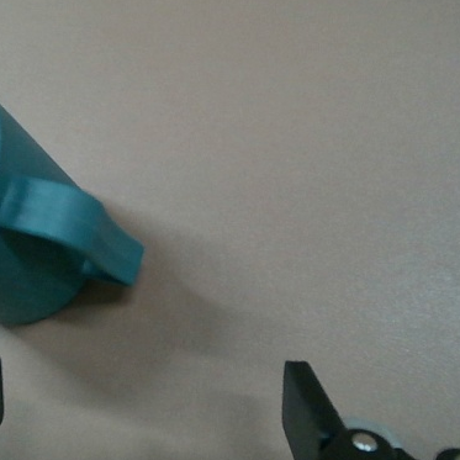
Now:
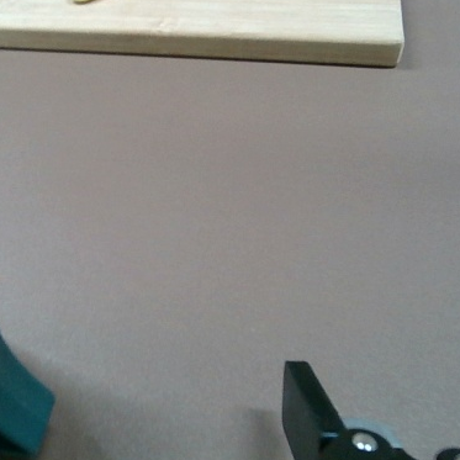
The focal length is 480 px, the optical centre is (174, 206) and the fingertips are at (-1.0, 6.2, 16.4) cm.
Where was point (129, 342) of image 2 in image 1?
[190, 176]
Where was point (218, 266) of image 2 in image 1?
[260, 109]
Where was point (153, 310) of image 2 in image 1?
[207, 148]
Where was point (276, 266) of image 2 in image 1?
[310, 106]
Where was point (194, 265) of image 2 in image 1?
[239, 109]
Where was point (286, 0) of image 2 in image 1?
out of view
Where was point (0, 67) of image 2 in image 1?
out of view
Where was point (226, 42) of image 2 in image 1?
out of view
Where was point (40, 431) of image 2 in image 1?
[135, 270]
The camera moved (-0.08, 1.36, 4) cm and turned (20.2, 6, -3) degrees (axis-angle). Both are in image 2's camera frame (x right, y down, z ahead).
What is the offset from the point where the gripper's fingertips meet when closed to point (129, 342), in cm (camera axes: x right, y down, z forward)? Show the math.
Same point in image 1: (190, 176)
Lens distortion: small
Corrected for the turn = (190, 176) rotated by (-20.2, -6, 3) degrees = (136, 349)
Disparity in x = 136 − 129 = 7 px, too small to triangulate
Estimated depth ≈ 18.0 cm
Right of the camera = (x − centre x) × depth / focal length = (129 − 174) × 18.0 / 480 = -1.7 cm
Down from the camera = (y − centre y) × depth / focal length = (342 − 206) × 18.0 / 480 = 5.1 cm
Offset = (right, down, depth) − fingertips = (-1.7, 5.1, 18.0) − (-1.0, 6.2, 16.4) = (-0.7, -1.1, 1.6) cm
Would closing now pinch that exact spot? no
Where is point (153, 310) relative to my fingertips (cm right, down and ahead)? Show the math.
Same point in image 1: (207, 148)
Lens distortion: small
Corrected for the turn = (207, 148) rotated by (-20.2, -6, 3) degrees = (155, 320)
Disparity in y = 320 − 310 = 10 px
Pixels from centre = 320 − 206 = 114 px
Depth = (focal length × move down − pixels from centre × move ahead) / disparity = (480 × 1.36 − 114 × 4) / 10 = (652.8 − 456) / 10 = 196.8 / 10 = 19.7 cm
Right of the camera = (x − centre x) × depth / focal length = (153 − 174) × 19.7 / 480 = -0.9 cm
Down from the camera = (y − centre y) × depth / focal length = (310 − 206) × 19.7 / 480 = 4.3 cm
Offset = (right, down, depth) − fingertips = (-0.9, 4.3, 19.7) − (-1.0, 6.2, 16.4) = (0.1, -1.9, 3.3) cm
Would closing now pinch that exact spot? no
